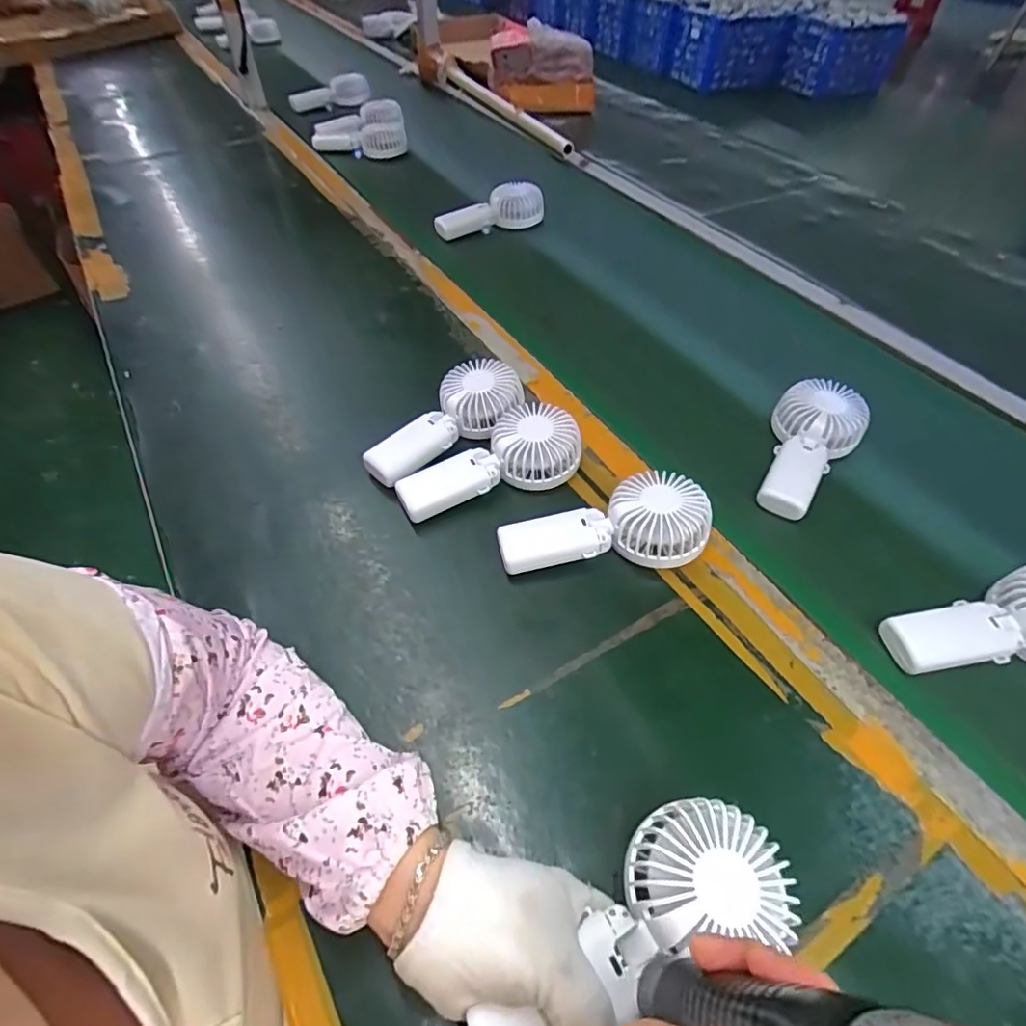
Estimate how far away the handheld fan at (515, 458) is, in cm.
54.0
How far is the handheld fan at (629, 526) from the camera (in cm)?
48.9
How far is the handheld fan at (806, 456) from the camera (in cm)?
56.3
